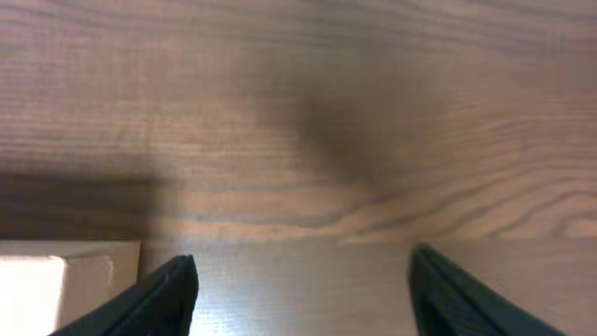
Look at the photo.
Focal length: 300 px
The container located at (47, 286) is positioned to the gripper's left.
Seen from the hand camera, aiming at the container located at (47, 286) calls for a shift down.
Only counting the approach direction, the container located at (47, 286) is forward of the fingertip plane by 3.8 centimetres.
